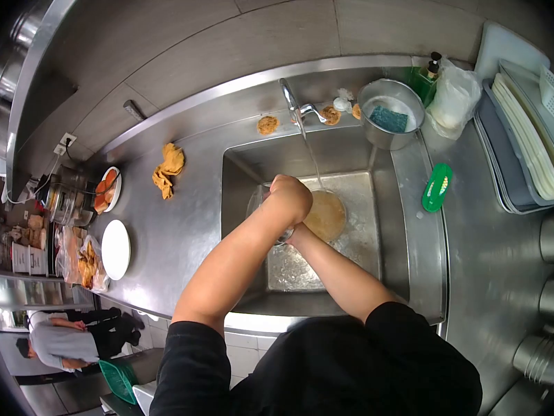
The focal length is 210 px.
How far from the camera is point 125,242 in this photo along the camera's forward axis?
2.207ft

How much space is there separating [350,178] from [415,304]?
0.599 meters

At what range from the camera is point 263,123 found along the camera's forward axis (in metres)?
0.644

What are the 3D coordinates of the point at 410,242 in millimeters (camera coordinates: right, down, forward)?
(335, 87, 454)

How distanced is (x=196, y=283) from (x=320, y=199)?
1.925ft

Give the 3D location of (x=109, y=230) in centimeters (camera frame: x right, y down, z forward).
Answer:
(-73.3, 9.4, 71.0)

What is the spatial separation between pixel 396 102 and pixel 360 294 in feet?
1.693

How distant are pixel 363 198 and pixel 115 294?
1.248 m

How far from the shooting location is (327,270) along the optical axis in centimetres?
41.4

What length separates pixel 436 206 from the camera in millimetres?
418

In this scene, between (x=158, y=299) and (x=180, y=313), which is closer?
(x=180, y=313)

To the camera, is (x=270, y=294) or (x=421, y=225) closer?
(x=421, y=225)

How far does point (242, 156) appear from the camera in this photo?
75.4 cm

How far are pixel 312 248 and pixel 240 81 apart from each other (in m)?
0.481

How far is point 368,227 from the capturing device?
824 mm

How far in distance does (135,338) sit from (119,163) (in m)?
2.108

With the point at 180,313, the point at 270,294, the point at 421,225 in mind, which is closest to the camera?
the point at 180,313

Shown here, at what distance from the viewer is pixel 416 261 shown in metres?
0.440

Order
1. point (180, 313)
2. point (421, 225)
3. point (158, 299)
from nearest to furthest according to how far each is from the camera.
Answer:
point (180, 313) → point (421, 225) → point (158, 299)

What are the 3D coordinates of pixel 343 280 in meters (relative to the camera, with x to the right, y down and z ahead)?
(0.130, 0.144, 0.388)

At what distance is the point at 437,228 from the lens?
1.429 ft

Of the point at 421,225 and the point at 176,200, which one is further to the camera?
the point at 176,200

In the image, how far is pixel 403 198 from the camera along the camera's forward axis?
478mm
